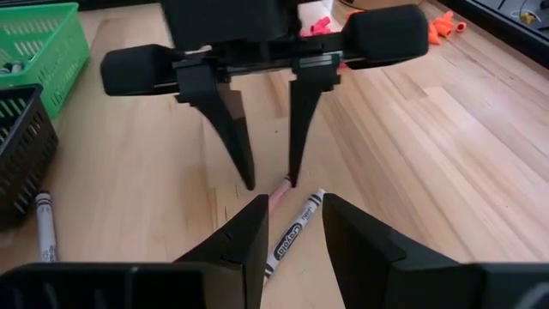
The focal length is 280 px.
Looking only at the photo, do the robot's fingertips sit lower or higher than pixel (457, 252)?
higher
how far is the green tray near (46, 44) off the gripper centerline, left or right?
left by 8.9 inches
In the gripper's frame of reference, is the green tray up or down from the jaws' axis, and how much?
up by 2.5 inches
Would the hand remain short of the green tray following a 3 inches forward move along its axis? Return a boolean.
true
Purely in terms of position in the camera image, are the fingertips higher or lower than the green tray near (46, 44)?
lower
